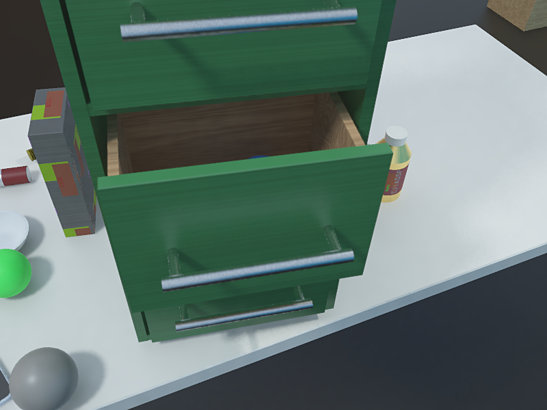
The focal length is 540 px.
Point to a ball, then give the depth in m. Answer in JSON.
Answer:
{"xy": [44, 379], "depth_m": 0.530}

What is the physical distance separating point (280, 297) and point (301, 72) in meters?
0.292

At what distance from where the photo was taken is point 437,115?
3.155ft

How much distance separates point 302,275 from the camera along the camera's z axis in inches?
18.54

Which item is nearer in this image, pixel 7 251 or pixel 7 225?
pixel 7 251

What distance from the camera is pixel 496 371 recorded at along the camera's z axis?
1554 millimetres

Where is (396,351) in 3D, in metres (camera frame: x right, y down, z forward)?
(0.365, 0.434, 1.588)

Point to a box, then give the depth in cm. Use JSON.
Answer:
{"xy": [63, 161], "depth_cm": 64.4}

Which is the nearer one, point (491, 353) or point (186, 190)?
point (186, 190)

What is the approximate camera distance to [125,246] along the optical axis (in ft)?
1.294

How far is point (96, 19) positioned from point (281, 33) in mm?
122

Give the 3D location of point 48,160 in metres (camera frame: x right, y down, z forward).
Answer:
(-0.267, -0.053, 0.638)

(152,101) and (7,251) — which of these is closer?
(152,101)

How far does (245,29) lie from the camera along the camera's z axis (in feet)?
1.068

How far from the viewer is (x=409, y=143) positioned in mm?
905

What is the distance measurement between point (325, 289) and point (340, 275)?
5.37 inches

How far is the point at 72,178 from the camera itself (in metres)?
0.665

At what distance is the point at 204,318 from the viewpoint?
0.550 meters

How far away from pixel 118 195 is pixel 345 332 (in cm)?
136.7
